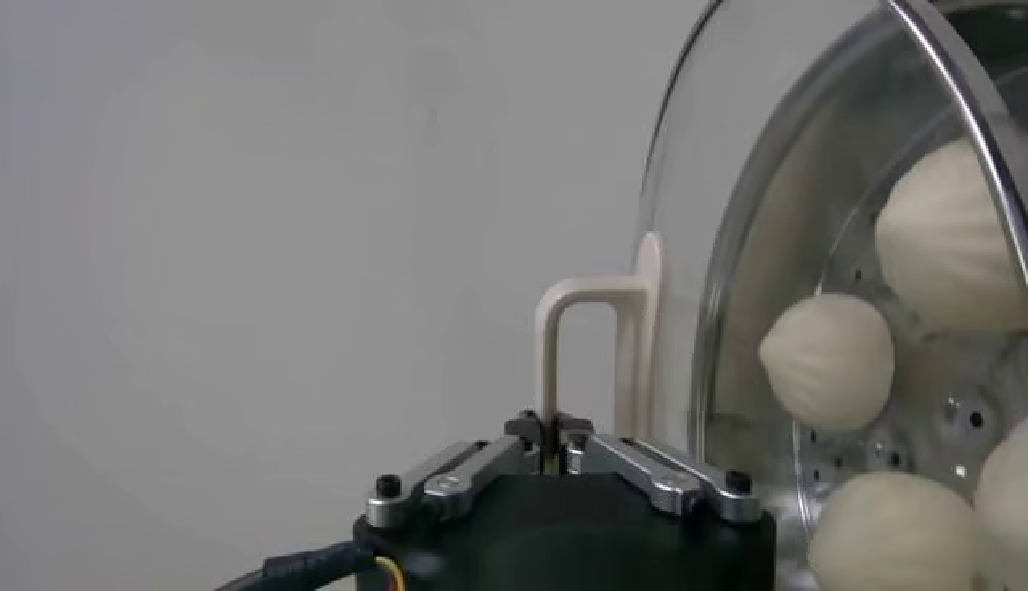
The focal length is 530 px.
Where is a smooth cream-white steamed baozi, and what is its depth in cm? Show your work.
Position in the image: (829, 360)
Endpoints: (808, 297), (852, 428)
Apparent size = √((852 − 808)² + (428 − 297)²) = 138 px
Real size ≈ 7.5 cm
Distance from the camera = focal length × real size / apparent size = 530 × 7.5 / 138 = 28.8 cm
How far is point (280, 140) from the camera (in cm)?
53.1
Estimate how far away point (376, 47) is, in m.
0.524
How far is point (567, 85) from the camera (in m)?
0.534
